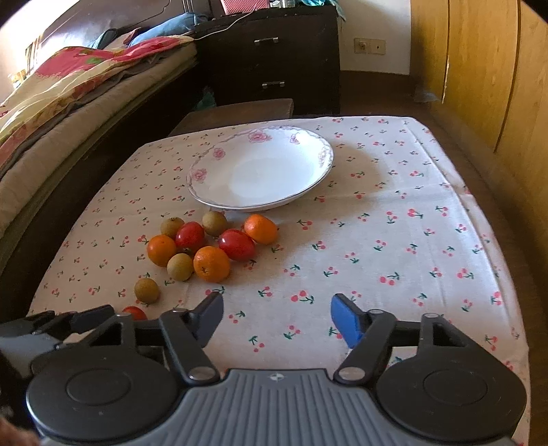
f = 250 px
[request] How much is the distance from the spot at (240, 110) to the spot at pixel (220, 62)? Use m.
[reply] 0.519
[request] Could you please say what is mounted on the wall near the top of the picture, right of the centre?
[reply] A wall outlet
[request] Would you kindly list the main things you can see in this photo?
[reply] I can see a table with a floral cloth, a plate, several small round fruit-like items, black gripper parts, a dark cabinet and a wall outlet.
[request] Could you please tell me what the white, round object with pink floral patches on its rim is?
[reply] It is a plate with a floral rim.
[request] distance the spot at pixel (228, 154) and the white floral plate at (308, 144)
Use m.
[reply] 0.115
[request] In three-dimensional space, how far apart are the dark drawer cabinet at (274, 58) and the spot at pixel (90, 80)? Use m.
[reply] 0.682
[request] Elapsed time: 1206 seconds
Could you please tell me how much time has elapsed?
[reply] The elapsed time is 1206 seconds.
